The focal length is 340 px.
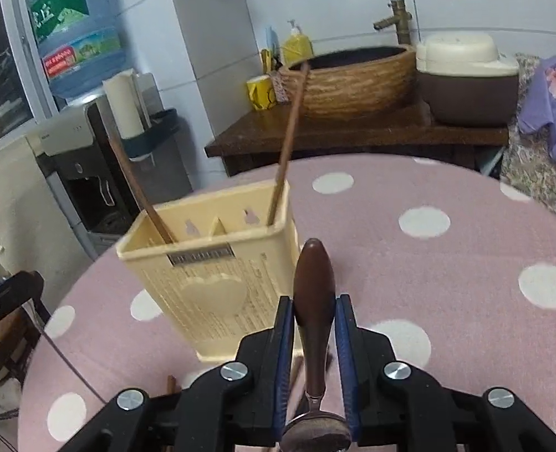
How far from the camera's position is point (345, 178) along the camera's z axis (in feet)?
1.903

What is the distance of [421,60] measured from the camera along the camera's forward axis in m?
0.613

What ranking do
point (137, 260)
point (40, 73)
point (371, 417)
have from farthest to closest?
point (40, 73), point (137, 260), point (371, 417)

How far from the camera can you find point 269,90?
109.4cm

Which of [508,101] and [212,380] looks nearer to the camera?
[212,380]

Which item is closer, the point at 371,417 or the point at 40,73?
the point at 371,417

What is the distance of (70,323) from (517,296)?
601 mm

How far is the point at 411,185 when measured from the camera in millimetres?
510

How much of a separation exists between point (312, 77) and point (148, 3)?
1.823 ft

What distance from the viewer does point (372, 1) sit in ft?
2.992

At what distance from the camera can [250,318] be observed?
28.9 cm

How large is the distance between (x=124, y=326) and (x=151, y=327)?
0.156ft

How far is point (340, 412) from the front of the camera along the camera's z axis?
23.1 centimetres

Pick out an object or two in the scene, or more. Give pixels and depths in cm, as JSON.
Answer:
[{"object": "brown-handled spoon", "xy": [314, 299], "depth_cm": 11.7}]

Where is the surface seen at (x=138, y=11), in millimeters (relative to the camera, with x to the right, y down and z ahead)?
(-435, -630, 812)

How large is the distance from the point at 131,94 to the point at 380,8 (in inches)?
31.96

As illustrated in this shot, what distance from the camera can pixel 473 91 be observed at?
558 millimetres

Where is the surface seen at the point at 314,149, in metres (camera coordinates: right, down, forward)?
(0.088, -0.191, 0.834)
